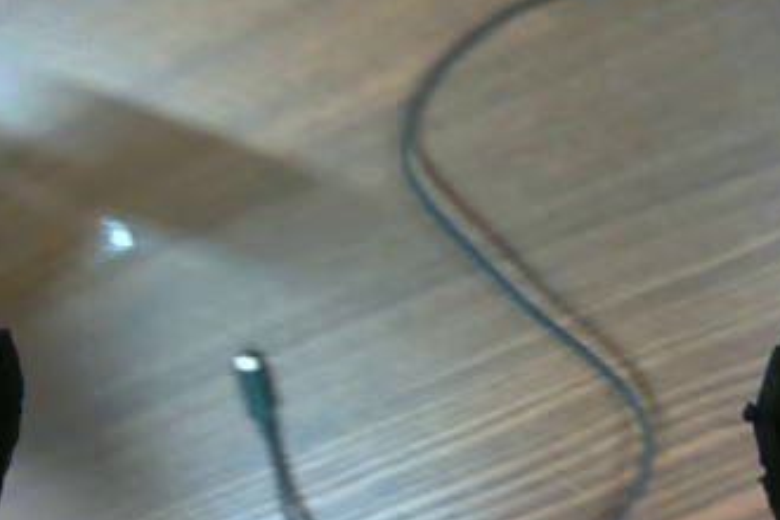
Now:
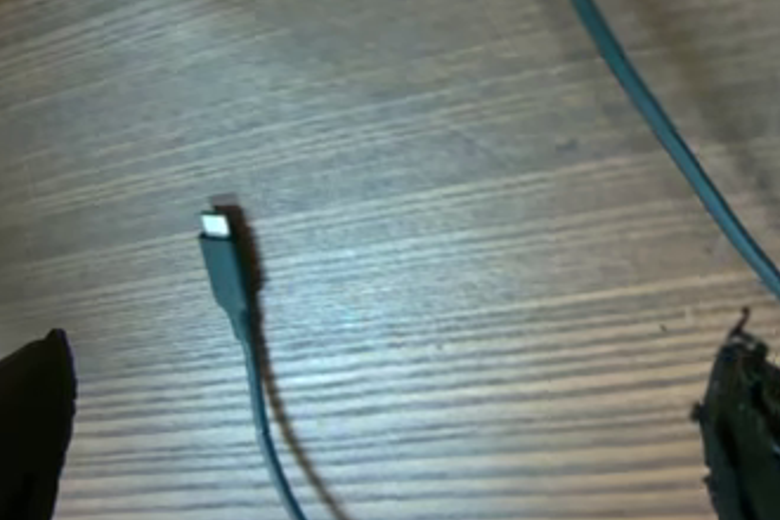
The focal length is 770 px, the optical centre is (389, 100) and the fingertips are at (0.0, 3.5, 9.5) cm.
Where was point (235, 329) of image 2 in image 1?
[260, 435]
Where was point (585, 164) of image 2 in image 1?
[470, 312]
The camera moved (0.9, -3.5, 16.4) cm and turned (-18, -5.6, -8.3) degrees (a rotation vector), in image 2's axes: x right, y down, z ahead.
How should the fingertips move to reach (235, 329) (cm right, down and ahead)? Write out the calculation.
In image 1: (260, 435)
Lens distortion: small
Corrected for the turn = (260, 435) rotated by (18, 5.6, 8.3) degrees = (317, 158)
Shift in y = 158 − 329 = -171 px
Pixels from centre = 158 − 100 = 58 px
Depth = (focal length × move down − pixels from centre × move ahead) ÷ shift = (770 × (-3.5) − 58 × 16.4) ÷ (-171) = (-2695 − 951.2) ÷ (-171) = -3646.2 ÷ (-171) = 21.3 cm
Right of the camera = (x − centre x) × depth ÷ focal length = (235 − 389) × 21.3 ÷ 770 = -4.3 cm
Down from the camera = (y − centre y) × depth ÷ focal length = (329 − 100) × 21.3 ÷ 770 = 6.3 cm
From the fingertips = (right, down, depth) − fingertips = (-4.3, 6.3, 21.3) − (0.0, 3.5, 9.5) = (-4.3, 2.8, 11.8) cm
Between the fingers? no
